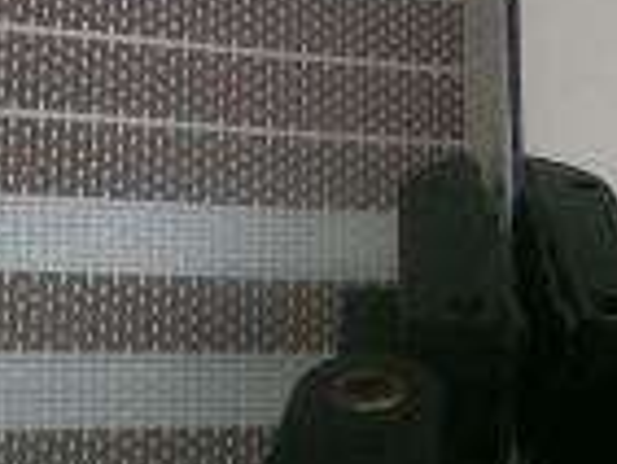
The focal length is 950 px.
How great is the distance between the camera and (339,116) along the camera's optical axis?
0.512 feet

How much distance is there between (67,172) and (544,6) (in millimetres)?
88

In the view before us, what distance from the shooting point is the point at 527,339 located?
8.5 centimetres

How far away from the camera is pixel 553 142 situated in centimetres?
16.6

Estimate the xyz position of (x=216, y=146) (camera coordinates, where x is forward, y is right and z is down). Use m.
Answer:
(0.151, -0.014, -0.014)

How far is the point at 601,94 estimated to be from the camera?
0.557 ft

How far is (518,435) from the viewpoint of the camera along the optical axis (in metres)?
0.084

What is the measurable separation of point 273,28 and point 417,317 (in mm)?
86

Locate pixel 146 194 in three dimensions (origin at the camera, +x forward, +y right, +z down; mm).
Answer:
(148, -24, -6)

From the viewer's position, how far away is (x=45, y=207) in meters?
0.144

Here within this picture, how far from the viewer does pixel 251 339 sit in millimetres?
150

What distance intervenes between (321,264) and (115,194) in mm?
34

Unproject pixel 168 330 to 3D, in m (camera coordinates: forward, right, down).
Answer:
(0.147, -0.021, 0.015)

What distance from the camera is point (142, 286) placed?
0.147 m

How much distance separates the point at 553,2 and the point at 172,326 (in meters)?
0.089

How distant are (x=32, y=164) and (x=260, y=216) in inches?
1.36

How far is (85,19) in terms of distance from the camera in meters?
0.147

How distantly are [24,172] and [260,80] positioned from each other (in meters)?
0.038
